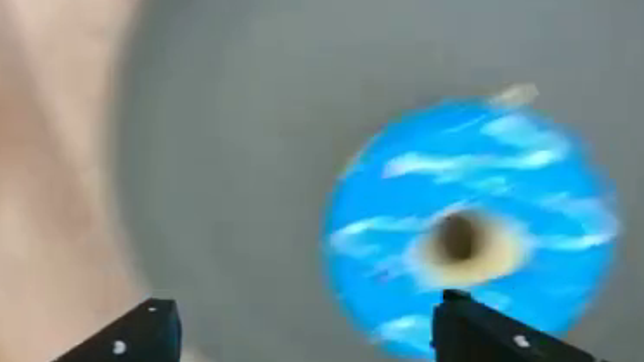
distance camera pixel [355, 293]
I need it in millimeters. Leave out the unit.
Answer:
179
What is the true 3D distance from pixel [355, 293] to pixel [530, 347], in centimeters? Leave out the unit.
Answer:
10.3
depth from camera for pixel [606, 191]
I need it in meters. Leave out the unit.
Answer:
0.189
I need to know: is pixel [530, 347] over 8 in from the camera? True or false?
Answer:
false
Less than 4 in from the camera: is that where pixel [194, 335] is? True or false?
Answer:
false
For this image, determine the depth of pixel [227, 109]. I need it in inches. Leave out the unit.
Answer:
7.6
